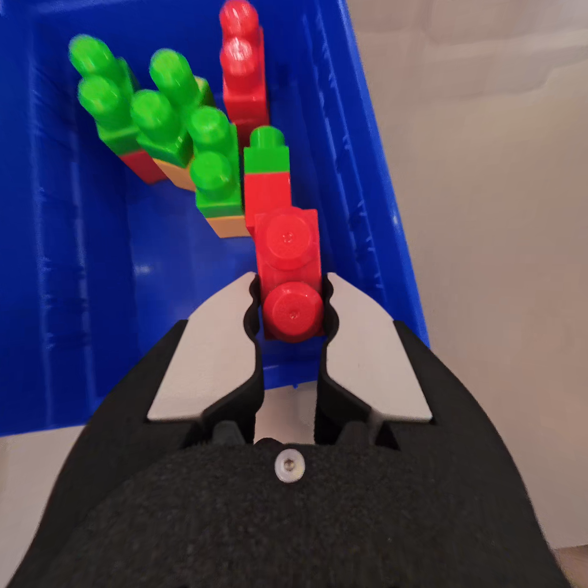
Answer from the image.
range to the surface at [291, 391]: 21 centimeters
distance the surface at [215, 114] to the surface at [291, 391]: 21 centimeters
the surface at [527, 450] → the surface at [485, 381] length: 6 centimeters
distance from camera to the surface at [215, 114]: 16 centimeters
